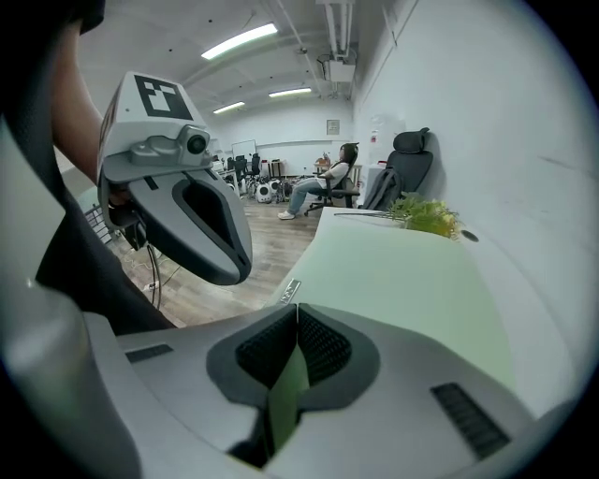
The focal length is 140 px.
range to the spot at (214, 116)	436.4 cm
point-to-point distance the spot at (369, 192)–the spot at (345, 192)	23.0 cm
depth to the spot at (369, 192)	118.5 cm
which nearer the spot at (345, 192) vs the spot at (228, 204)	the spot at (228, 204)
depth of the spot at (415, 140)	61.1 cm
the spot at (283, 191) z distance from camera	290.0 cm
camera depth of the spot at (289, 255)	145.0 cm
